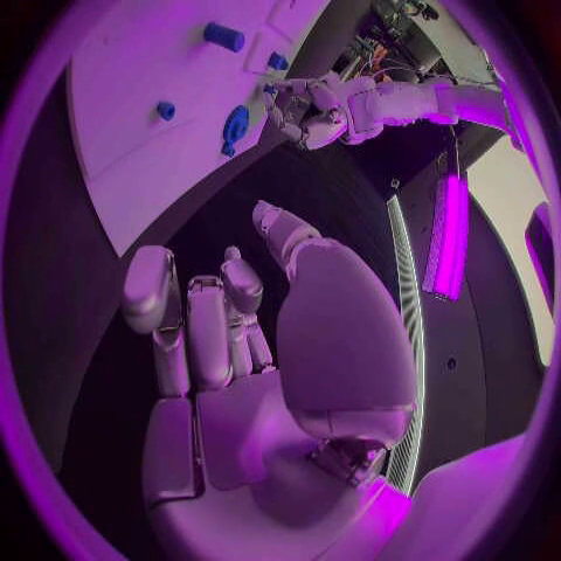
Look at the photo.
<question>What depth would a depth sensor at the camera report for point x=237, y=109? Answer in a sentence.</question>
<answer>It's roughly 8.0 inches from the lens.</answer>
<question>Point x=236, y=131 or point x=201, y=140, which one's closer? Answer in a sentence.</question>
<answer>Point x=201, y=140 is nearer.</answer>
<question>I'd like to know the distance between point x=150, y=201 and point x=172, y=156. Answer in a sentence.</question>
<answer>My estimate is 2.3 inches.</answer>
